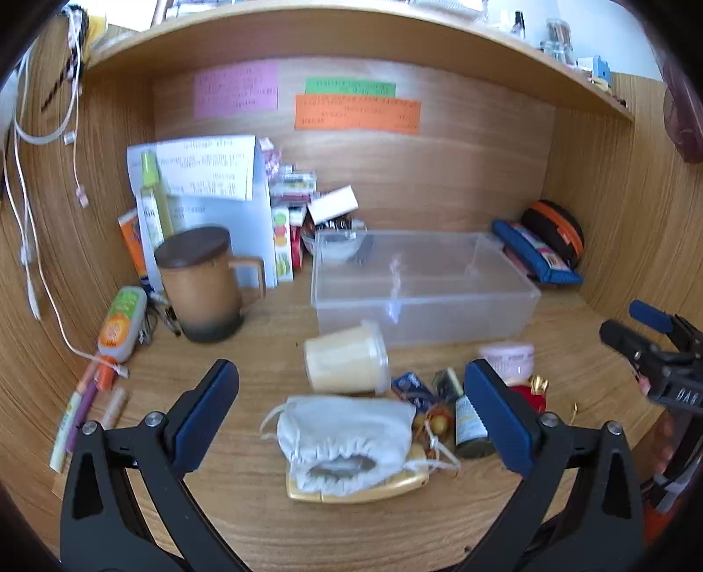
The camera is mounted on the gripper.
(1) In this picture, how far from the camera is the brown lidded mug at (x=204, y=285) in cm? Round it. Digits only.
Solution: 24
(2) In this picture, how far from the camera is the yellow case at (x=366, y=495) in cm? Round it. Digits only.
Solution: 14
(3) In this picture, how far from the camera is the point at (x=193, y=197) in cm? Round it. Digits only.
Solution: 30
